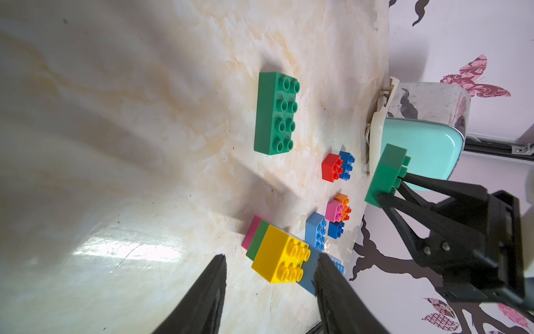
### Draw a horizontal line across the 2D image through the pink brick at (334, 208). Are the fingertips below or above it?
The fingertips appear below the pink brick at (334, 208) in the 2D image.

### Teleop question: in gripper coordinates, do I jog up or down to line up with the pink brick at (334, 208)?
For pointing at the pink brick at (334, 208), the required vertical shift in the gripper frame is down.

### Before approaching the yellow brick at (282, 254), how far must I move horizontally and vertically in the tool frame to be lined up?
To line the gripper up with the yellow brick at (282, 254) in its own frame, it should move 0.010 metres right and 0.026 metres down.

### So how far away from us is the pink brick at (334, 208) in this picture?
The pink brick at (334, 208) has a depth from the camera of 0.354 metres.

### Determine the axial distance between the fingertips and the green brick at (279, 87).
The forward distance from the fingertips along the approach axis to the green brick at (279, 87) is 0.095 metres.

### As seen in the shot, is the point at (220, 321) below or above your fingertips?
The point at (220, 321) appears below the fingertips in the shot.

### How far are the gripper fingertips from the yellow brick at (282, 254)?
The Euclidean distance from the gripper fingertips to the yellow brick at (282, 254) is 0.038 metres.

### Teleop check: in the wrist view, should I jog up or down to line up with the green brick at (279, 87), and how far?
The gripper's vertical error to the green brick at (279, 87), expressed in its own frame, is 0.069 metres up.

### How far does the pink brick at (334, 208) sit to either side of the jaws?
Centering the tool tip on the pink brick at (334, 208) calls for a sideways translation of 0.126 metres right.

